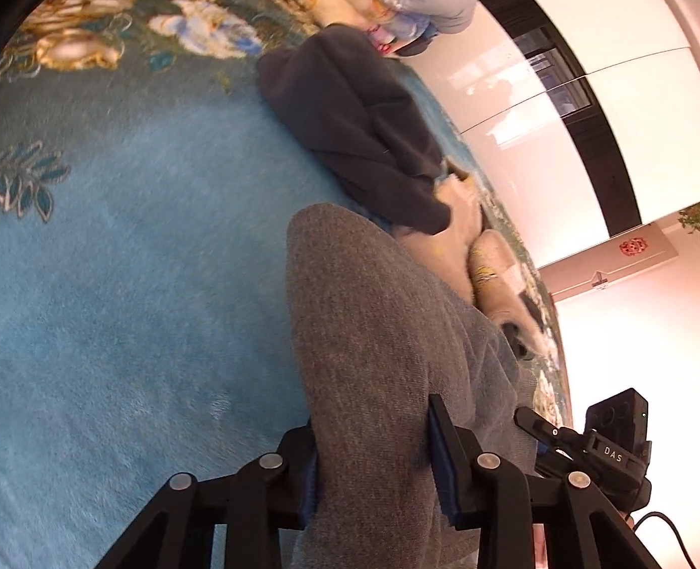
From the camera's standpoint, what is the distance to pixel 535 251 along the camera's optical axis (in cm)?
176.8

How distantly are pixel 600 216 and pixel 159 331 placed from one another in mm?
2173

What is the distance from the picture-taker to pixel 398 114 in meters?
0.326

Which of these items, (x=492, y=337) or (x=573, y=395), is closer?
(x=492, y=337)

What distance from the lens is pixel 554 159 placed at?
138.4 centimetres

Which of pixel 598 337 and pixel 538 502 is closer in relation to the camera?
pixel 538 502

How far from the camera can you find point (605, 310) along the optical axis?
2.182 m

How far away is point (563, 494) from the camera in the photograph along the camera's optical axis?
54 millimetres

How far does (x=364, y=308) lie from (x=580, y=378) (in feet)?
9.295

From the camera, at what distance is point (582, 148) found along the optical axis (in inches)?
110.68

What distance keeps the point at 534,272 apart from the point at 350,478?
61.84 inches

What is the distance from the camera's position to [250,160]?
0.283 metres

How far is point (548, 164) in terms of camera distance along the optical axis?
1.414 metres

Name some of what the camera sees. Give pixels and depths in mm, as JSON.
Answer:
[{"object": "blue floral blanket", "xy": [120, 294], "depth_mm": 151}, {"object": "grey knit garment", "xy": [371, 329], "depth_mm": 109}]

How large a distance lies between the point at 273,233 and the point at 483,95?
1.619 m

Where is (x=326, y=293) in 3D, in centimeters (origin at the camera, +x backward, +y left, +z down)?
(-11.2, 0.8, 0.3)

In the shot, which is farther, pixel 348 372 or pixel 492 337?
pixel 492 337

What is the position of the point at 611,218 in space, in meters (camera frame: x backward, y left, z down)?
(-2.632, -3.035, -0.904)
